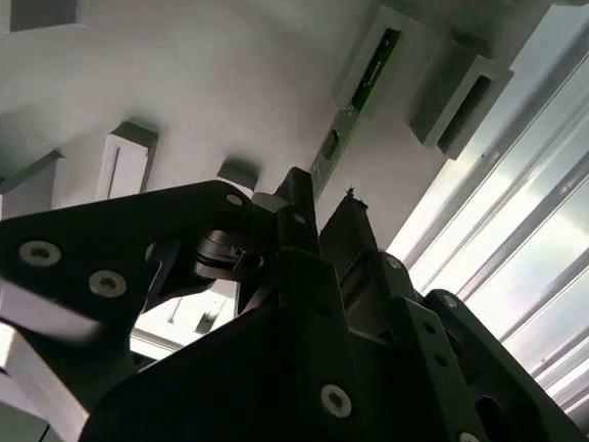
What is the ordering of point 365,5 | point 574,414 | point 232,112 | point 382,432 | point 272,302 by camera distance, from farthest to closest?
1. point 574,414
2. point 232,112
3. point 365,5
4. point 272,302
5. point 382,432

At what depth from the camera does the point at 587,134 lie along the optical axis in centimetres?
17.6

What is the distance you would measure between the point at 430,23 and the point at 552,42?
5.2cm

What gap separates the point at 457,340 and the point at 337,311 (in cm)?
4.4

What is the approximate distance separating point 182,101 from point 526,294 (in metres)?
0.205

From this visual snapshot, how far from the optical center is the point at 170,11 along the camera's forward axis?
0.495 ft

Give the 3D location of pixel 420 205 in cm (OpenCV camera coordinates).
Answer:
(6.1, -0.7, 19.8)

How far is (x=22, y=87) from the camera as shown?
16.8 cm

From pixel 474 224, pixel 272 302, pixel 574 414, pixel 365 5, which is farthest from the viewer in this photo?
pixel 574 414

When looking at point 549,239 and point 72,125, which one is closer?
point 72,125

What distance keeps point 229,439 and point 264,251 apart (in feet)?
0.187

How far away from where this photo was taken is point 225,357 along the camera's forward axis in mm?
70

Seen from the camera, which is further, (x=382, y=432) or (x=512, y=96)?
(x=512, y=96)

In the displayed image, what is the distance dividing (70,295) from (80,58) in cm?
13.4

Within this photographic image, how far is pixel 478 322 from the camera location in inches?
4.48

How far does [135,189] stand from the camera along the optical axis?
0.593ft

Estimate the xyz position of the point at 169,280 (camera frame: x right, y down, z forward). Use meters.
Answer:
(-0.030, 0.014, 0.097)

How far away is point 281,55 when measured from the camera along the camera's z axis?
157mm

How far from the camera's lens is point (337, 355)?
7.2 centimetres

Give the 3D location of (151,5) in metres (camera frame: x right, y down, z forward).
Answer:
(-0.053, -0.080, 0.150)

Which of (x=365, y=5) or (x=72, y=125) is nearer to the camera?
(x=365, y=5)

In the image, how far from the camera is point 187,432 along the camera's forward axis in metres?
0.056

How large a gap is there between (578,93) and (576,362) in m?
0.172
